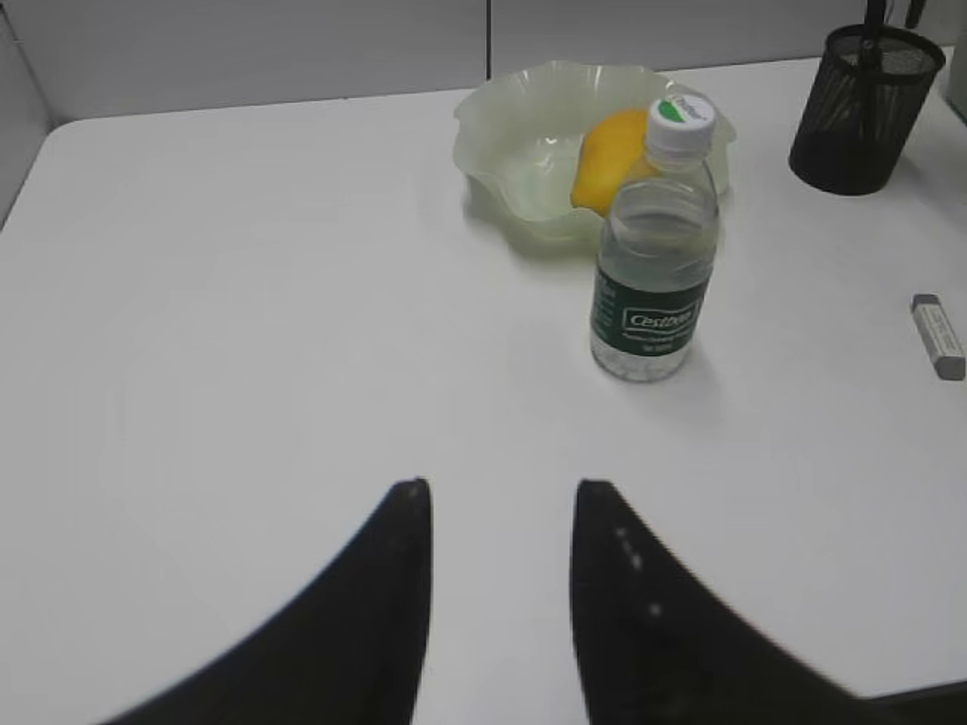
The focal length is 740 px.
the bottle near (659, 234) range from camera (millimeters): 376
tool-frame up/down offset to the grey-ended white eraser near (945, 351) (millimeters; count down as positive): 95
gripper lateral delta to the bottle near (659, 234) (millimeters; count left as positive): -84
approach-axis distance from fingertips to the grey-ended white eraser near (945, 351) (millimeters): 320
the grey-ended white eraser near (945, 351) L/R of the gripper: right
